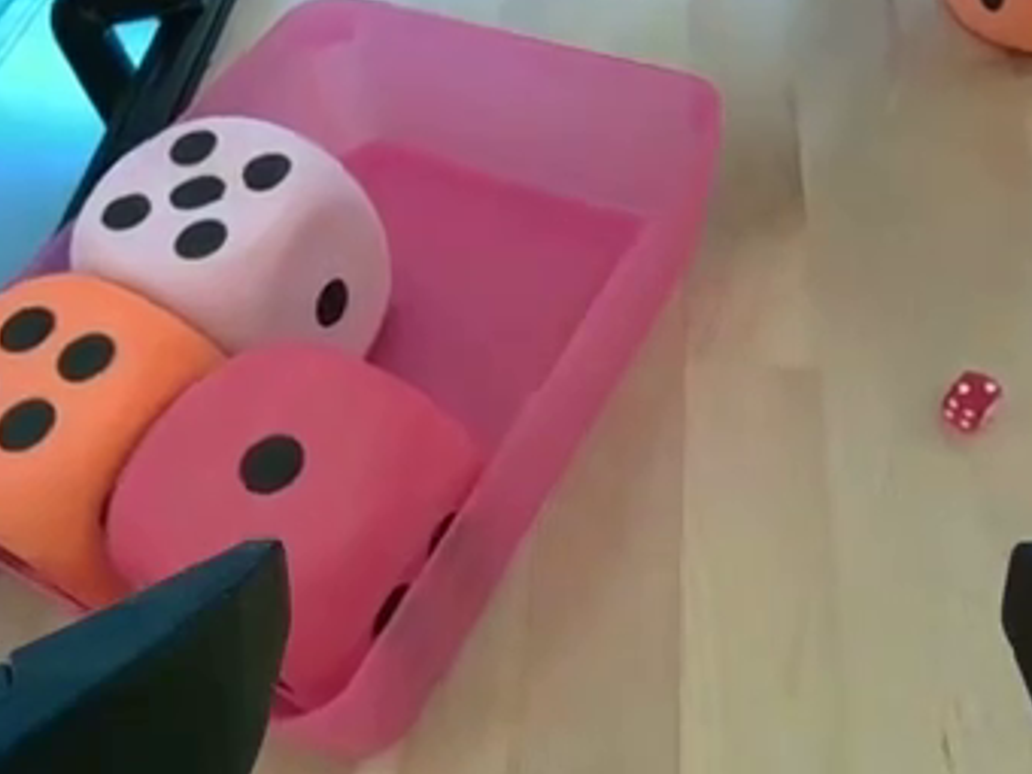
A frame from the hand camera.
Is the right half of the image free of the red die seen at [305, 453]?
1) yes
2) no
1)
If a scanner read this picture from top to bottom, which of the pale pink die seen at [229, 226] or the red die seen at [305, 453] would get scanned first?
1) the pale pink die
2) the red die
1)
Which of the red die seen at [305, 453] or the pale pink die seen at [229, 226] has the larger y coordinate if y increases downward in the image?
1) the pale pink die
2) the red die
2)
